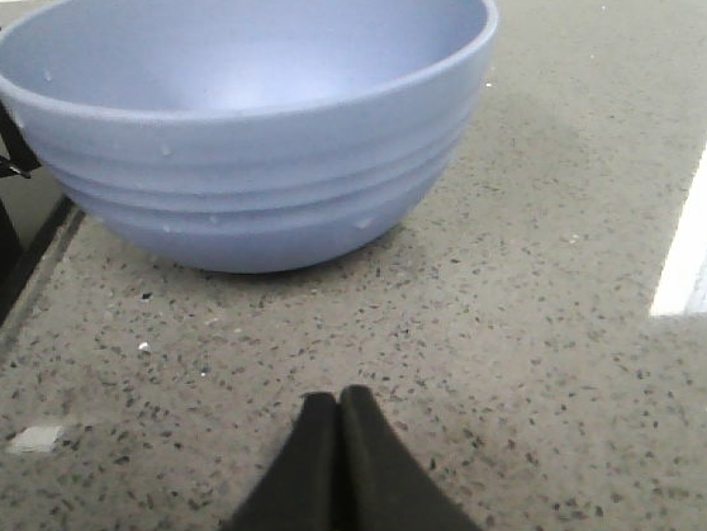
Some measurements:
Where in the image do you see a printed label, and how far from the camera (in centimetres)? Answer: I don't see the printed label anywhere in the frame.
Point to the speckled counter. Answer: (501, 358)
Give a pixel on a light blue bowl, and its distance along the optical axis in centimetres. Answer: (248, 128), 13.2 cm
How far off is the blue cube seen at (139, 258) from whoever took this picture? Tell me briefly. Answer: The camera can't see the blue cube from here.
